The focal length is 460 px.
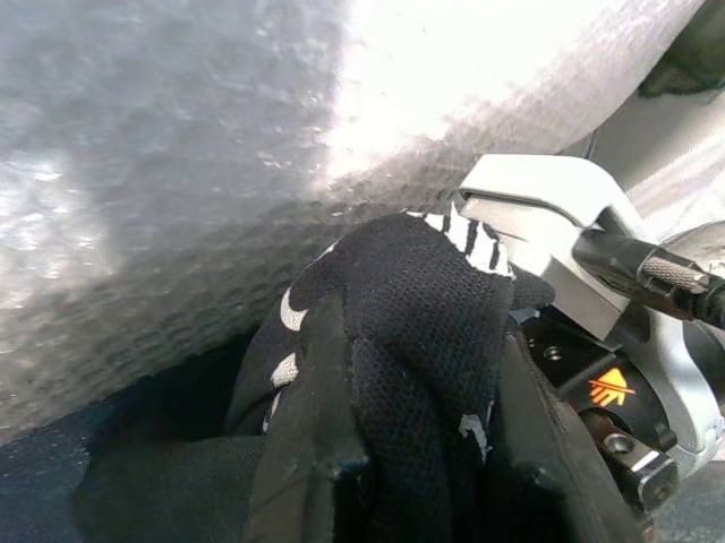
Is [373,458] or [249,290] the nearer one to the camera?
[373,458]

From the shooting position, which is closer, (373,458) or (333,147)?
(373,458)

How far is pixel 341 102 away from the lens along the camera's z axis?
4.03 inches

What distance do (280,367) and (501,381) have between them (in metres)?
0.052

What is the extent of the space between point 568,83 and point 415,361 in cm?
15.0

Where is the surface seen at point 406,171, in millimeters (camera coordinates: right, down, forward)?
(12, -30, 139)

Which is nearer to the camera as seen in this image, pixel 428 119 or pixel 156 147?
pixel 156 147

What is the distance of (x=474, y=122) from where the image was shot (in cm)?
14.3

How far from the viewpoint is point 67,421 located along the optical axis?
5.48 inches

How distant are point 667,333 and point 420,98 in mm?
85

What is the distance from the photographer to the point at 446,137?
0.139 m

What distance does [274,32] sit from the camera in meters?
0.081

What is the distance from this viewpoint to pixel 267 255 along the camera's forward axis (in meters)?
0.130

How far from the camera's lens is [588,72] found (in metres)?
0.175

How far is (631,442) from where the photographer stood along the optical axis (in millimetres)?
109

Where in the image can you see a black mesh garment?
(419, 273)

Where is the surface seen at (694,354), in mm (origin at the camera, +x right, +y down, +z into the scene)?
(86, 22, 120)
